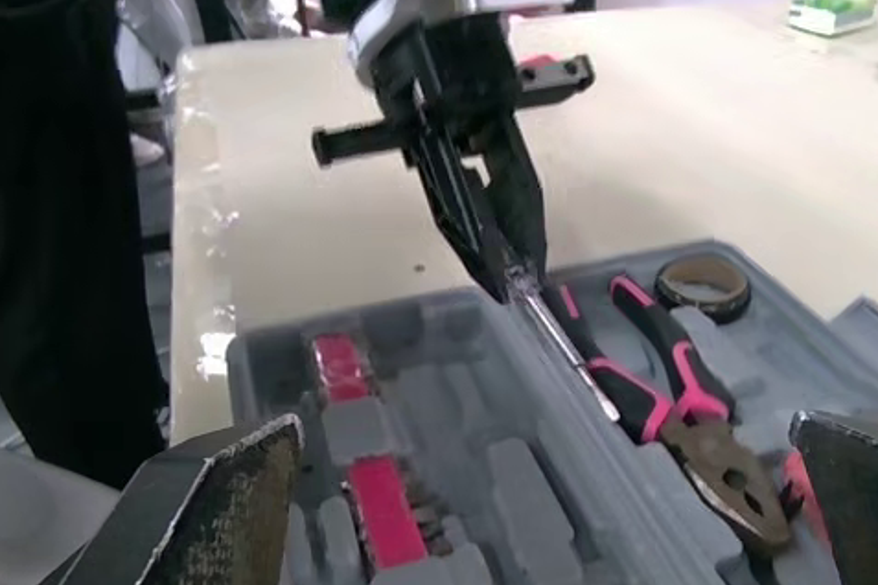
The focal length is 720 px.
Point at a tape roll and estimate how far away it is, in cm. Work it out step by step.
Pixel: (702, 286)
Edge pixels: (663, 268), (747, 299)
Size in pixels = √((747 − 663)² + (299 − 268)²) = 90 px
Physical size ≈ 4.1 cm
Distance = focal length × physical size / size in pixels = 720 × 4.1 / 90 = 32.8 cm
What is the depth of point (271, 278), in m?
0.375
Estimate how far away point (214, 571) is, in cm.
7.1
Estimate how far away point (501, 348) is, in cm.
30.8
